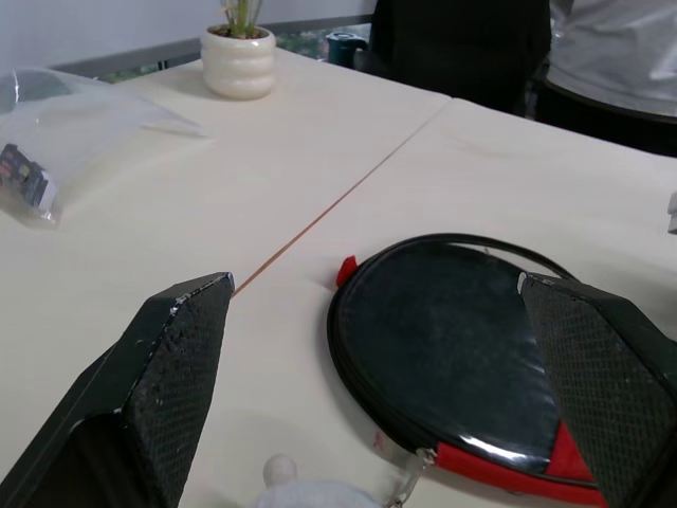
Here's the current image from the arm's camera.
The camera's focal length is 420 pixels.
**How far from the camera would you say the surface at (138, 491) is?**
roughly 6.1 centimeters

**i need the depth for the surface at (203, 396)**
roughly 8.2 centimeters

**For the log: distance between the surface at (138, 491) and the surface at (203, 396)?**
roughly 2.2 centimeters

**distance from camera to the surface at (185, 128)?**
roughly 45.7 centimeters

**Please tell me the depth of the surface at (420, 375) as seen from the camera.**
roughly 24.1 centimeters

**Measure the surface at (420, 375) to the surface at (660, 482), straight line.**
roughly 18.6 centimeters

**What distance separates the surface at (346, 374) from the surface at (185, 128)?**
roughly 34.9 centimeters

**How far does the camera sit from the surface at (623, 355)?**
roughly 6.5 centimeters

